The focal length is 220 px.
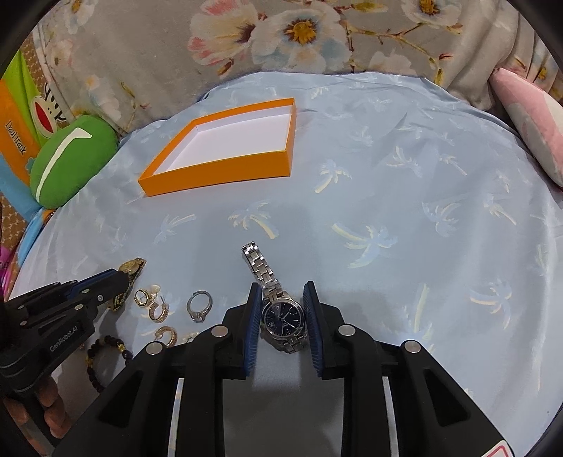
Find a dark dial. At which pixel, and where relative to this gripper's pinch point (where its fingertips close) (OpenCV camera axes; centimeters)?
(281,318), offset (-0.2, 0.6, -2.3)

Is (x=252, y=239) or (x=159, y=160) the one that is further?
(x=159, y=160)

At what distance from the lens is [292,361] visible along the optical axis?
0.109m

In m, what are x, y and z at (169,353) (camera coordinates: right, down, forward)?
(-0.042, 0.043, 0.064)

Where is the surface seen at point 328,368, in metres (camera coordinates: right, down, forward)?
(0.015, 0.043, 0.060)

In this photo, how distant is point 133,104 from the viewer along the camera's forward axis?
0.429 metres

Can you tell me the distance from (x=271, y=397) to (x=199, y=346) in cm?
6.4

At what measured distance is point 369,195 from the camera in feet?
0.607

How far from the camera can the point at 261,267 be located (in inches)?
5.81

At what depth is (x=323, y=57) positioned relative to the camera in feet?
1.187

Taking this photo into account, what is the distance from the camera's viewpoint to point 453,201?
165mm

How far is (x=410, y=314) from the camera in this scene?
0.111 meters

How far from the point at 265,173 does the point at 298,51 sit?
1.214ft

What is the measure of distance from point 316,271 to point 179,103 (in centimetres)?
58.1

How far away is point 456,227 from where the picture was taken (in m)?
0.145

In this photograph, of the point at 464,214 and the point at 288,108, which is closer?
the point at 464,214

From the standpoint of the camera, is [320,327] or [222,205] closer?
[320,327]

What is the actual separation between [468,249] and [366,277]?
9.7cm
